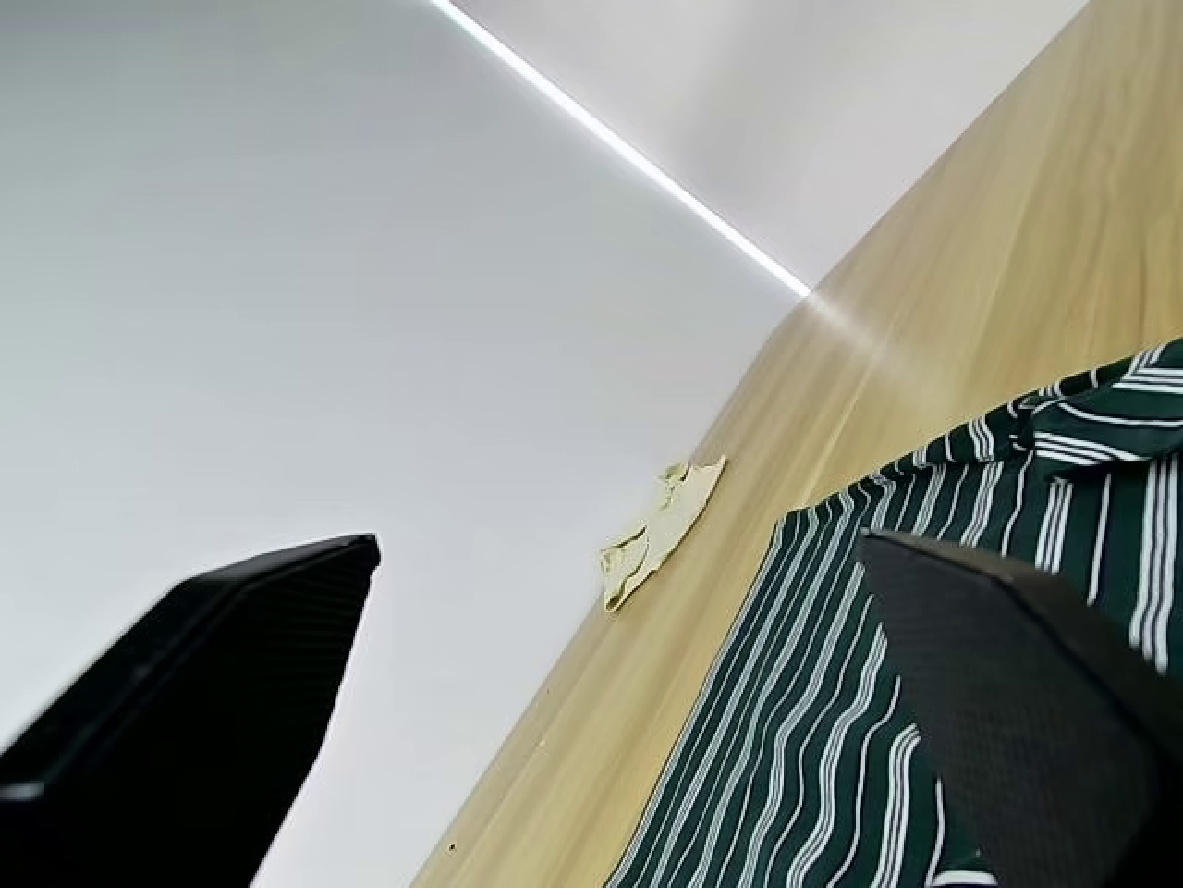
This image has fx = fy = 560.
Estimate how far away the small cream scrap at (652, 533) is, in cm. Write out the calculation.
Actual size ≈ 21.8 cm
Opposite edges: (601, 594), (709, 465)
Size in the image = √((709 - 601)² + (594 - 465)²) = 168 px
Distance from the camera = focal length · actual size / size in the image = 560 · 21.8 / 168 = 72.7 cm
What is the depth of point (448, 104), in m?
0.867
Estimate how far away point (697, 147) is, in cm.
91.2
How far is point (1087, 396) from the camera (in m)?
0.217
